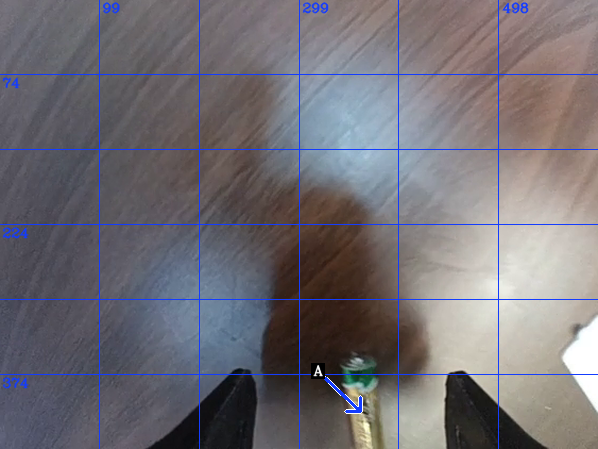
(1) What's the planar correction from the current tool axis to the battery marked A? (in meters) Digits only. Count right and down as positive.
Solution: [+0.004, +0.021]
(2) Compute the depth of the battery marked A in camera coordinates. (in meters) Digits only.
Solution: 0.107
